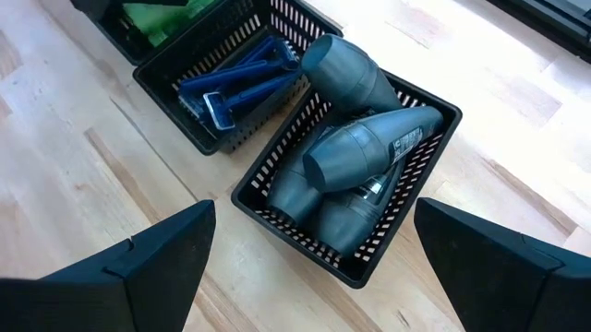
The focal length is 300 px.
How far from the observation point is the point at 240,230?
0.876 ft

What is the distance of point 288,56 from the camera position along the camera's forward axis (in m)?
0.29

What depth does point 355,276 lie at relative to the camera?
0.654 ft

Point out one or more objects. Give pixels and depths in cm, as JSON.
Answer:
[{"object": "grey-bottle bin", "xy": [276, 212], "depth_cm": 23.2}]

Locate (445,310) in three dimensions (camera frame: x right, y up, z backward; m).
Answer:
(0.120, -0.115, -0.236)

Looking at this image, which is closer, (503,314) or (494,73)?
(503,314)

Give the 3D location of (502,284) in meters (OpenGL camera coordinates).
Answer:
(0.049, -0.028, -0.070)

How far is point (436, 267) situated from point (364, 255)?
4.92 inches

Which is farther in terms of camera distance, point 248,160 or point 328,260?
point 248,160

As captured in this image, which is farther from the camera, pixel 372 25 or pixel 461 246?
pixel 372 25

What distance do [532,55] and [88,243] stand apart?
1.515 ft

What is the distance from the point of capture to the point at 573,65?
28.8cm

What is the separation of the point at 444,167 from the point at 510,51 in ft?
0.47

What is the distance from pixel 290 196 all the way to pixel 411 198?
87mm

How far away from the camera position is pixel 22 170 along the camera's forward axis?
0.996 ft

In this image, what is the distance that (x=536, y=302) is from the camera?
6.2cm

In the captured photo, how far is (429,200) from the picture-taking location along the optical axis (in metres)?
0.10

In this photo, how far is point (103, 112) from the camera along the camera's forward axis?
1.036ft
